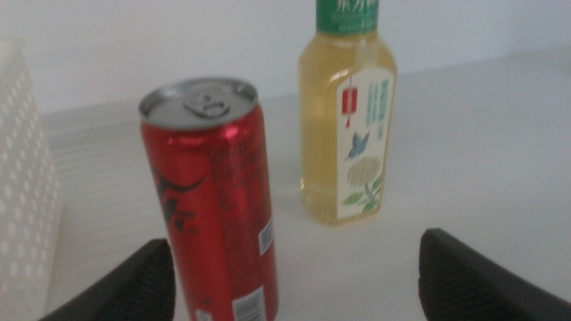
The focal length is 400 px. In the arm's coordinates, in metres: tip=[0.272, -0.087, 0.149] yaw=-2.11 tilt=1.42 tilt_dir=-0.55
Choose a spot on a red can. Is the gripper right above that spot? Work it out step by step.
Red can: at (201, 112)
Where the gripper would land: below the image
Gap right in the image ≈ -0.038 m
Gap up in the image ≈ 0.068 m
Image right, in the arm's axes = (cos(yaw), sin(yaw)) = (cos(-2.11), sin(-2.11)) = (-0.513, -0.858)
Image up, in the arm's axes = (-sin(yaw), cos(yaw)) = (0.858, -0.513)
Move = gap right × image right + gap up × image up = -0.038 × (-0.513, -0.858) + 0.068 × (0.858, -0.513) = (0.078, -0.002) m
Target = tip + move = (0.272, -0.087) + (0.078, -0.002) = (0.350, -0.089) m
Length of the move = √(0.078² + (-0.002)²) = 0.078 m
Lined up (within 0.02 m)? 0.078 ≥ 0.02, so no
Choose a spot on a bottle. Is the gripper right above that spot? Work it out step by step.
Bottle: at (345, 63)
Where the gripper would land: below the image
Gap right in the image ≈ 0.036 m
Gap up in the image ≈ 0.165 m
Image right, in the arm's axes = (cos(yaw), sin(yaw)) = (cos(-2.11), sin(-2.11)) = (-0.513, -0.858)
Image up, in the arm's axes = (-sin(yaw), cos(yaw)) = (0.858, -0.513)
Move = gap right × image right + gap up × image up = 0.036 × (-0.513, -0.858) + 0.165 × (0.858, -0.513) = (0.123, -0.116) m
Target = tip + move = (0.272, -0.087) + (0.123, -0.116) = (0.395, -0.203) m
Length of the move = √(0.123² + (-0.116)²) = 0.169 m
Lined up (within 0.02 m)? 0.169 ≥ 0.02, so no
